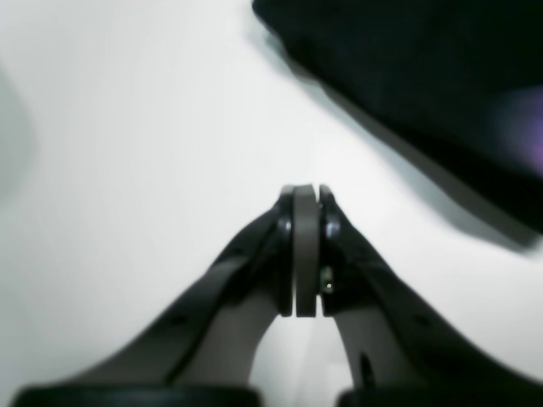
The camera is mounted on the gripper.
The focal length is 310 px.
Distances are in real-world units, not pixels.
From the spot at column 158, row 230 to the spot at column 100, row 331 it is 77 mm.
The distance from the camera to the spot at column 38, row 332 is 235 mm.
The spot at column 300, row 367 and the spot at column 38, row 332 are 191 mm apart.
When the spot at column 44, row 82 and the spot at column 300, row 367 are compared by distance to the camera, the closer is the spot at column 300, row 367.
